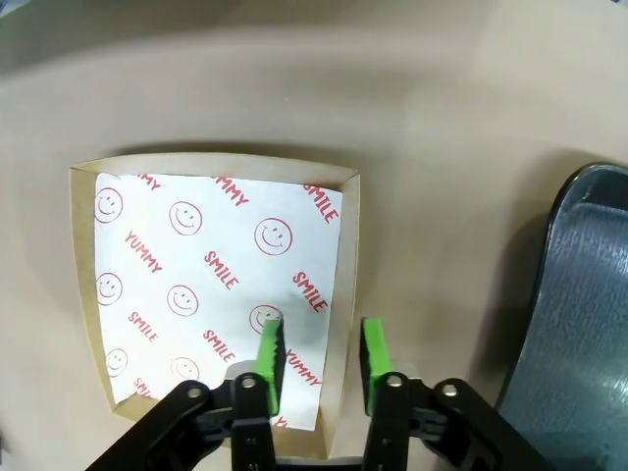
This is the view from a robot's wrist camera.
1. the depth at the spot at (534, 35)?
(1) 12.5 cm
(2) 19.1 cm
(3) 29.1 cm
(1) 12.5 cm
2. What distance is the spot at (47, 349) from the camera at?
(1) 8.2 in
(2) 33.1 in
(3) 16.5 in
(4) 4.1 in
(1) 8.2 in
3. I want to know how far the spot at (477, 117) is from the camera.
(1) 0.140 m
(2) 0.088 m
(1) 0.140 m
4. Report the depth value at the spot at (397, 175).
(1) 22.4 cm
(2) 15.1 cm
(2) 15.1 cm
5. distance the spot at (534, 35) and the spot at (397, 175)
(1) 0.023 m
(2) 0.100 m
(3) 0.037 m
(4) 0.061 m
(2) 0.100 m
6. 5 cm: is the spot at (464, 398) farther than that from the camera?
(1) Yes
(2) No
(1) Yes
